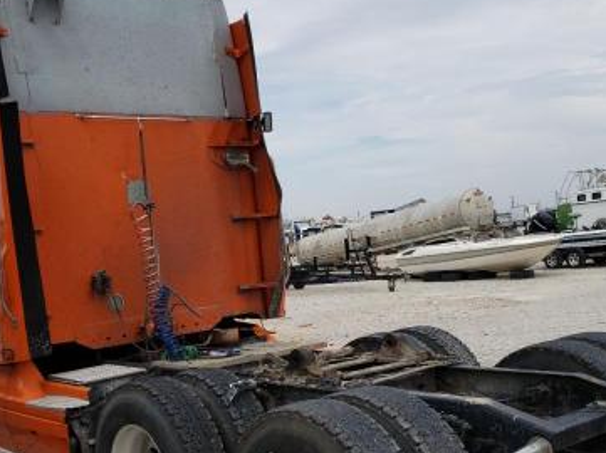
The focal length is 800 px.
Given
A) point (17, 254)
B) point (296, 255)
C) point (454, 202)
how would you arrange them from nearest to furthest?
point (17, 254) → point (454, 202) → point (296, 255)

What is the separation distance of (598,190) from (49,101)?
91.1 feet

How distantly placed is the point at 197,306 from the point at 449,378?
6.82 ft

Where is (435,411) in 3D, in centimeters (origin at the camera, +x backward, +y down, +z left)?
(-346, 80, -57)

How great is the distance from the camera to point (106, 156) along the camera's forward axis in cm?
560

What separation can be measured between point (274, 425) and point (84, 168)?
2764 mm

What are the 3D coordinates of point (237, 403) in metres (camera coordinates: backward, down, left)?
(-4.25, 0.95, 0.35)

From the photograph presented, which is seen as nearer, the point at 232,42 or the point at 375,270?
the point at 232,42

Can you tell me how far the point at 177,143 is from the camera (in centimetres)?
595

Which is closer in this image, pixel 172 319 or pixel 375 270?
pixel 172 319

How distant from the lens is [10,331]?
16.9ft

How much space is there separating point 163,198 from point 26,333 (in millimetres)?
1400

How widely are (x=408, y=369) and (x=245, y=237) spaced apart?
203 centimetres

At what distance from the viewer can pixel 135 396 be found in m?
4.27

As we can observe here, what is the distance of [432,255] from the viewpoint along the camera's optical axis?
84.1 ft

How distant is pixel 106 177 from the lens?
5592 millimetres

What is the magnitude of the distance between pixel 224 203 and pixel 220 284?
62 cm

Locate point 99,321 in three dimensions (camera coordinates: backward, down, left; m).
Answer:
(-5.52, 0.66, 1.42)

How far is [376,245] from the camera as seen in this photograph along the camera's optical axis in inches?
1185

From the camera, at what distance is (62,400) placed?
195 inches

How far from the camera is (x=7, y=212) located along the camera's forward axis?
5011mm

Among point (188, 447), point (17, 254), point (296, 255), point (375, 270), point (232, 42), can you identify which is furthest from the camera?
point (296, 255)
